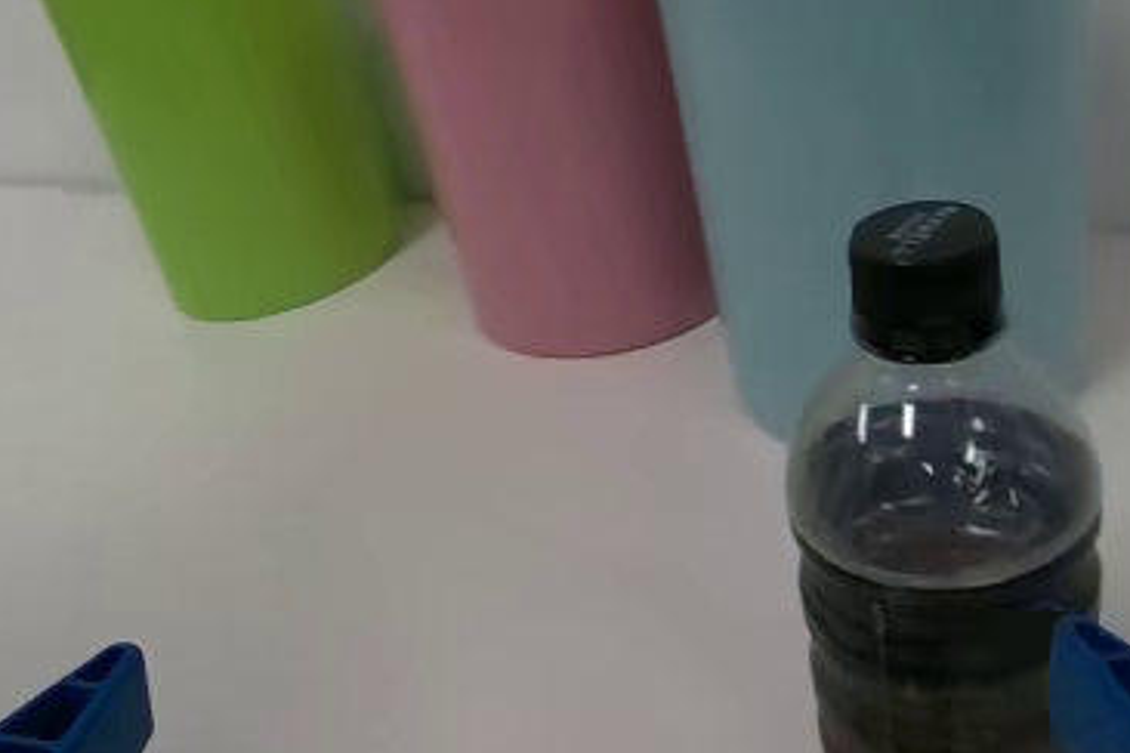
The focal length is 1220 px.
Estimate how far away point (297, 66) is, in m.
0.668
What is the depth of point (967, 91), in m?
0.403
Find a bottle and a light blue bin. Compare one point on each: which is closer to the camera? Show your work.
Bottle: at (937, 510), depth ≈ 24.9 cm
Light blue bin: at (835, 23), depth ≈ 39.1 cm
Comparison: 24.9 < 39.1
Closer: bottle
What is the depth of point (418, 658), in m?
0.433
